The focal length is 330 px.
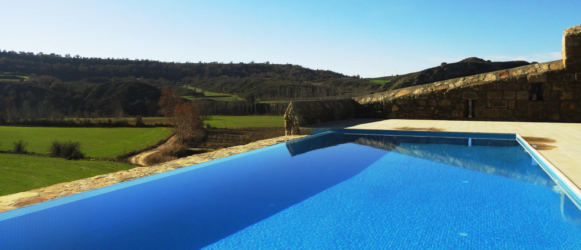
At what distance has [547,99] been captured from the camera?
6.95 m

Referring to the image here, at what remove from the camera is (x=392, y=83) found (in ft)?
136

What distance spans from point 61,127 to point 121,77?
27183 mm

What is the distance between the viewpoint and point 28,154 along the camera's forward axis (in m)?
31.9

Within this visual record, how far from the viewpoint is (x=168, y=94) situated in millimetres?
49500

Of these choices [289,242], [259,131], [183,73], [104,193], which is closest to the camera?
[289,242]

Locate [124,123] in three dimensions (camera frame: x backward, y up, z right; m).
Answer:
(-46.72, 0.24, -23.33)

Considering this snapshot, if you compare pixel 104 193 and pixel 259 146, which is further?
pixel 259 146

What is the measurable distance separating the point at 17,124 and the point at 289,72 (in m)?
47.7

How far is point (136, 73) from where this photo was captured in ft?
231

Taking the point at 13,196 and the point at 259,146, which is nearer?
the point at 13,196

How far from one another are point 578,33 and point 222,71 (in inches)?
2856

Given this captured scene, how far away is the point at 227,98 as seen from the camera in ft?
187

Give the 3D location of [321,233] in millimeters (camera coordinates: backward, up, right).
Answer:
(-2057, -667, 192)

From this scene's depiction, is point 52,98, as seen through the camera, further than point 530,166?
Yes

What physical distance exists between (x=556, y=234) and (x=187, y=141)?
34278 mm

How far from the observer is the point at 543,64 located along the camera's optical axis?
23.0ft

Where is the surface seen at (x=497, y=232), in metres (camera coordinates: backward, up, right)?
(-1.97, -0.64, 1.23)

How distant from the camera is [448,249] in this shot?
178 cm

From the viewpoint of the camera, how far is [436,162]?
158 inches

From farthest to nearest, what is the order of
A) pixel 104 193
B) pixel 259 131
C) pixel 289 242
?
pixel 259 131
pixel 104 193
pixel 289 242

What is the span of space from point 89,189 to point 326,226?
85.3 inches

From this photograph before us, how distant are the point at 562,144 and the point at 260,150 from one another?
3.94 meters
